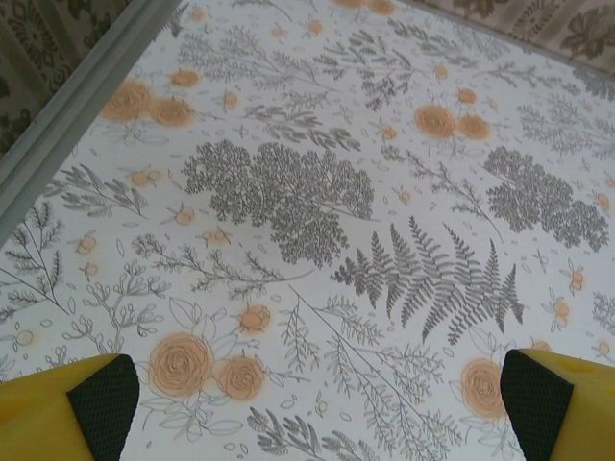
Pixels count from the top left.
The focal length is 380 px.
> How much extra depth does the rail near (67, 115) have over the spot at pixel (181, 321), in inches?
roughly 2 inches
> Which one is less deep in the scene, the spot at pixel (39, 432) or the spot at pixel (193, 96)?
the spot at pixel (39, 432)
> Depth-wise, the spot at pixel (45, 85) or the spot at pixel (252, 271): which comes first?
the spot at pixel (252, 271)
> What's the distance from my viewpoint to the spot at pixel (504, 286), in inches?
roughly 12 inches
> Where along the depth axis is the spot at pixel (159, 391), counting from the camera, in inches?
roughly 9 inches
